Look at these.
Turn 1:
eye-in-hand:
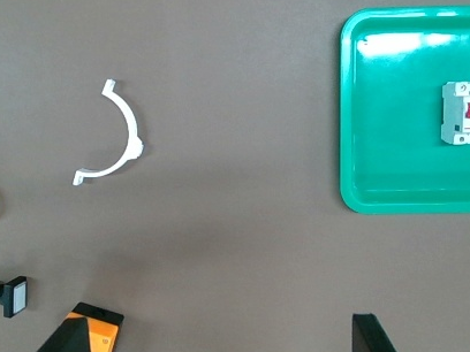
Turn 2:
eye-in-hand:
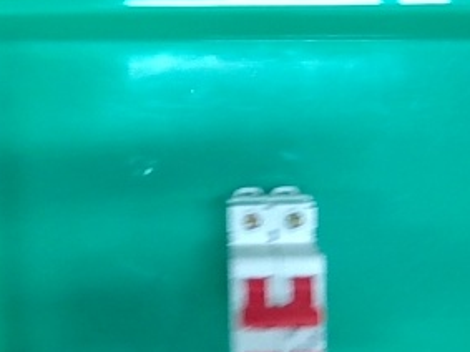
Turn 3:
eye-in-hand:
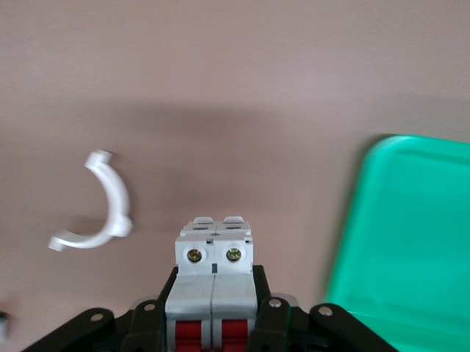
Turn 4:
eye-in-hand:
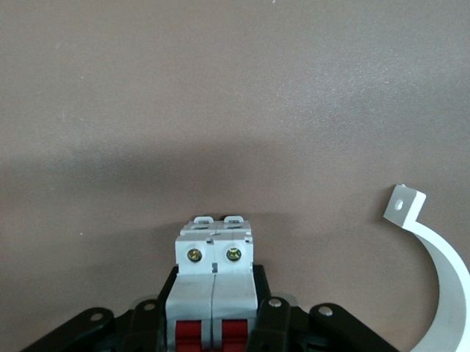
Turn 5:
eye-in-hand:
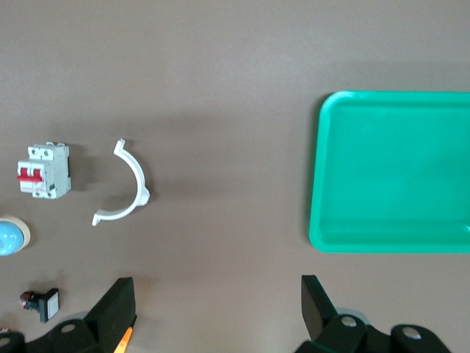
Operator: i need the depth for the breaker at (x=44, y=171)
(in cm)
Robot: 39.7 centimetres.
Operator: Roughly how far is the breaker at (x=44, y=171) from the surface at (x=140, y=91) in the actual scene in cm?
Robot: 17.8 centimetres.
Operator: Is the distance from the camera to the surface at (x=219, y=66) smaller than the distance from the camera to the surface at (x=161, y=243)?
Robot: Yes.
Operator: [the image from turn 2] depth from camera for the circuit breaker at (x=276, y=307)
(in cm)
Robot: 24.8 centimetres.
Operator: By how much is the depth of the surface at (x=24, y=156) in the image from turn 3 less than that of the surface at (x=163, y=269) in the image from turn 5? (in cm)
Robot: 15.6 centimetres.
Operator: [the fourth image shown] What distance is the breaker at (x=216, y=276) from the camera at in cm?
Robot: 12.7 centimetres.
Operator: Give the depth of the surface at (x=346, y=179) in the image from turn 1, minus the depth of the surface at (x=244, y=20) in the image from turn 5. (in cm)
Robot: 18.2 centimetres.
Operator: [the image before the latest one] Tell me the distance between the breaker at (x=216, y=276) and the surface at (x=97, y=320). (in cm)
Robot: 4.9 centimetres.
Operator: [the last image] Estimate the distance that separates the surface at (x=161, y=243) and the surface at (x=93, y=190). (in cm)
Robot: 14.5 centimetres.
